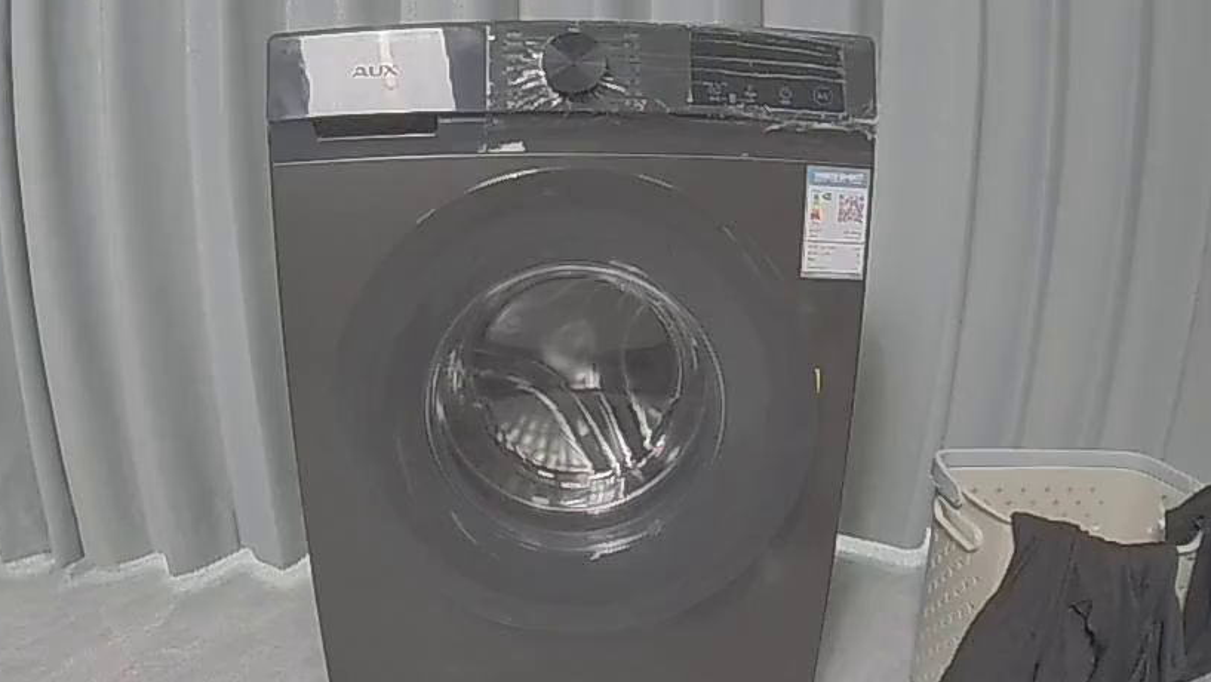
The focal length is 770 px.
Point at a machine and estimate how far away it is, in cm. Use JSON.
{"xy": [565, 252], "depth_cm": 72.5}
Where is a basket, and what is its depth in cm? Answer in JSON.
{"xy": [1119, 497], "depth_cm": 100.1}
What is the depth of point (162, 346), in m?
1.252
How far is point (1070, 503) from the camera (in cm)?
101.6
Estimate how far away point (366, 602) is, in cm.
85.0
